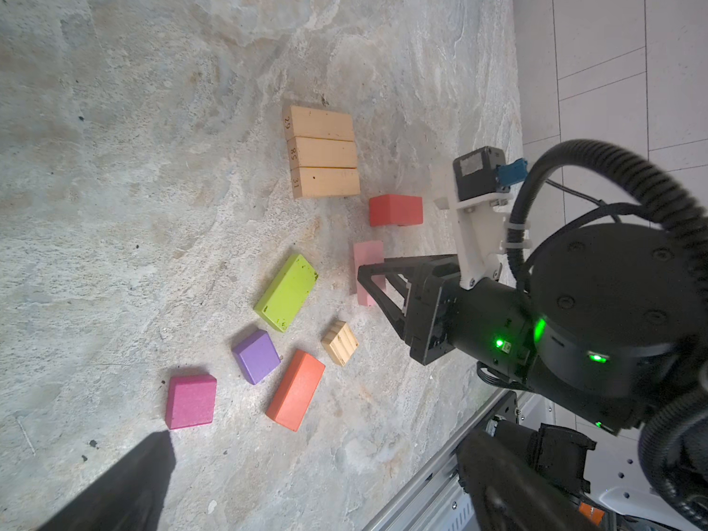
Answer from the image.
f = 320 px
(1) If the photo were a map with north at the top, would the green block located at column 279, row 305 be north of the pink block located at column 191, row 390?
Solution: yes
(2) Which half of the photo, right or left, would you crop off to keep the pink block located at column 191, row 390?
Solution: right
